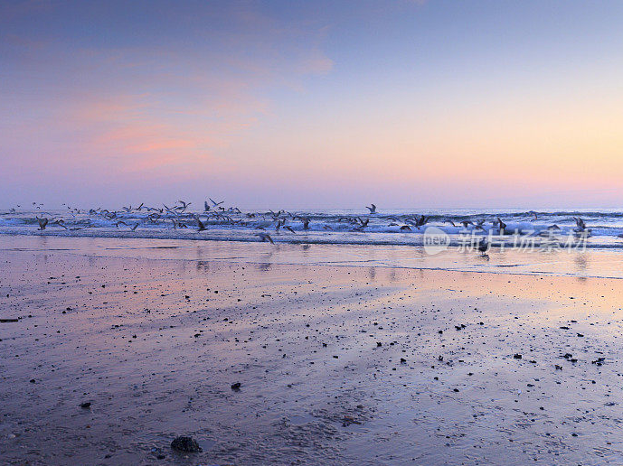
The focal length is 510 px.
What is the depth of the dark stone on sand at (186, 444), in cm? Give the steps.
Endpoints: (170, 446), (202, 448)
Actual size ~ 21.8 cm
Size in pixels = sqrt((202 - 170)**2 + (448 - 446)**2) = 32 px
Distance = focal length * actual size / size in pixels = 510 * 21.8 / 32 = 347.4 cm
